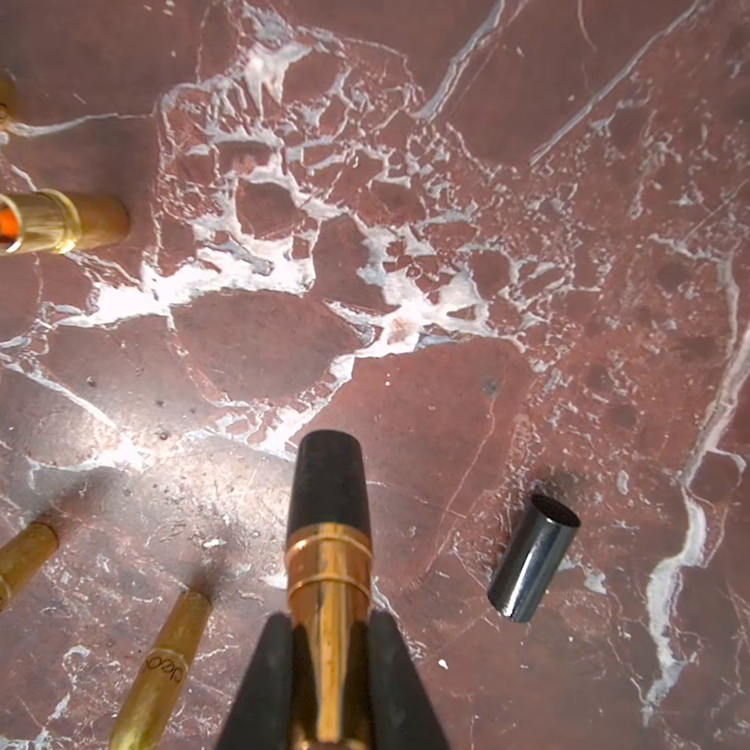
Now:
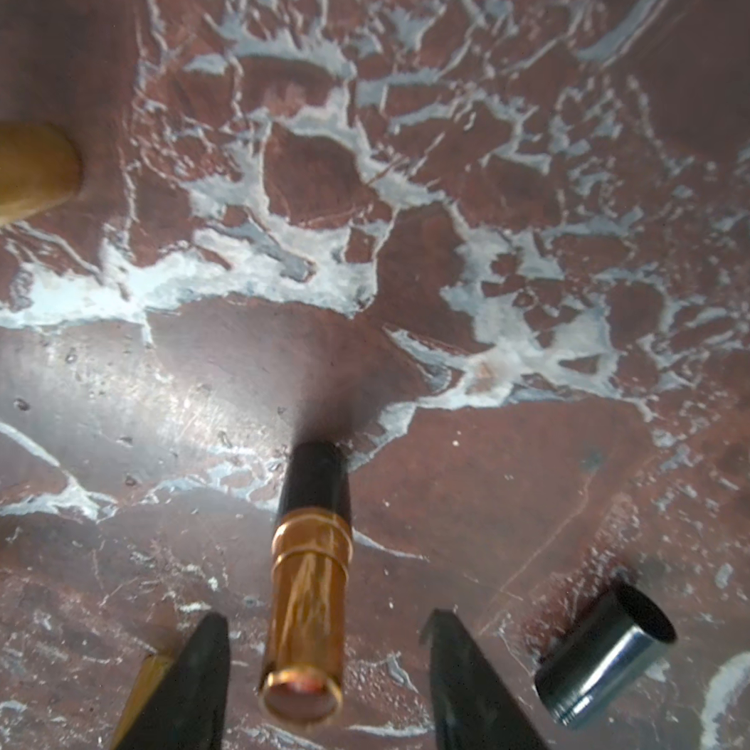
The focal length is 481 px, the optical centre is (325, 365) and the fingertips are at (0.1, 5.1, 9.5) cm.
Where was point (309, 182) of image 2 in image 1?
[264, 211]
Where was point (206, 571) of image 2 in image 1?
[220, 509]
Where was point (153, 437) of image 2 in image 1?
[178, 398]
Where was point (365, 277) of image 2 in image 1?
[306, 267]
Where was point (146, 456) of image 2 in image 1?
[174, 414]
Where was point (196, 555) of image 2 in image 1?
[212, 495]
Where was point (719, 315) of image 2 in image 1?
[550, 267]
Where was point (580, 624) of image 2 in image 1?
[515, 536]
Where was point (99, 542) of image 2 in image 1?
[143, 489]
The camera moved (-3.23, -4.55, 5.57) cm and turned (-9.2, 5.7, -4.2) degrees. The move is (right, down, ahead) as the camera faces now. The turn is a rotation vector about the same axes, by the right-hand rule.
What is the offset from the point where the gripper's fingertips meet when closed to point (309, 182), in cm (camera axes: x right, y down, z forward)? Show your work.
Same point in image 1: (264, 211)
Lens distortion: small
Corrected for the turn = (264, 211) rotated by (9.2, -5.7, 4.2) degrees = (224, 110)
Parallax in x = 224 - 309 = -85 px
Pixels from centre = 224 - 325 = -101 px
Depth = (focal length * move right - pixels from centre * move ahead) / parallax = (481 * (-3.23) - (-101) * 5.57) / (-85) = (-1553.63 - (-562.57)) / (-85) = -991.06 / (-85) = 11.7 cm
Right of the camera: about -0.4 cm
Down from the camera: about -4.1 cm
Offset = (right, down, depth) - fingertips = (-0.4, -4.1, 11.7) - (0.1, 5.1, 9.5) = (-0.5, -9.2, 2.2) cm
Between the fingers? no
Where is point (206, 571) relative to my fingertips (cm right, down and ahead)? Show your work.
Same point in image 1: (220, 509)
Lens distortion: small
Corrected for the turn = (220, 509) rotated by (9.2, -5.7, 4.2) degrees = (165, 421)
Parallax in y = 421 - 571 = -150 px
Pixels from centre = 421 - 365 = 56 px
Depth = (focal length * move down - pixels from centre * move ahead) / parallax = (481 * (-4.55) - 56 * 5.57) / (-150) = (-2188.55 - 311.92) / (-150) = -2500.47 / (-150) = 16.7 cm
Right of the camera: about -4.2 cm
Down from the camera: about 6.7 cm
Offset = (right, down, depth) - fingertips = (-4.2, 6.7, 16.7) - (0.1, 5.1, 9.5) = (-4.3, 1.6, 7.2) cm
Between the fingers? no
